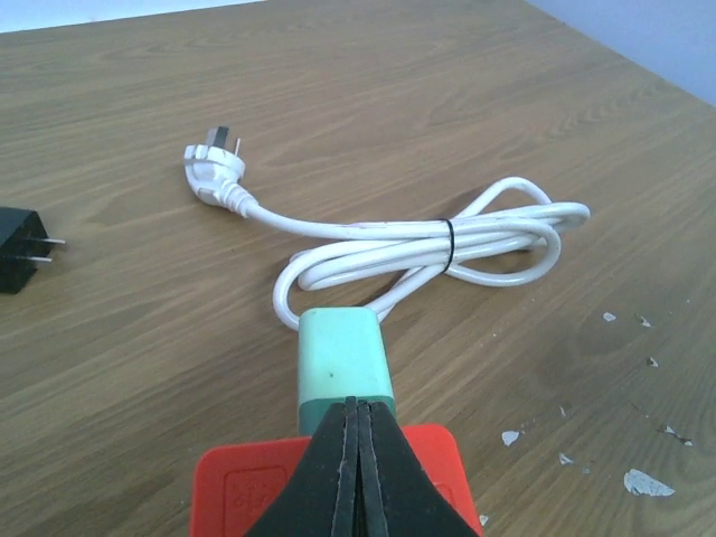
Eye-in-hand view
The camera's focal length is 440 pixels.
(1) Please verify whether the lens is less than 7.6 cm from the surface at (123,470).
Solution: No
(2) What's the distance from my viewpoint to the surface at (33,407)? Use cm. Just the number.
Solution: 18
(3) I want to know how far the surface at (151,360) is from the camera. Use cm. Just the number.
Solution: 20
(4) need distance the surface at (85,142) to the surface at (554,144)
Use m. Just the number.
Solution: 0.35
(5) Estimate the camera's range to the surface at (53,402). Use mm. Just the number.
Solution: 179
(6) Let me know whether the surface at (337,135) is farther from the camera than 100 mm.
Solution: Yes
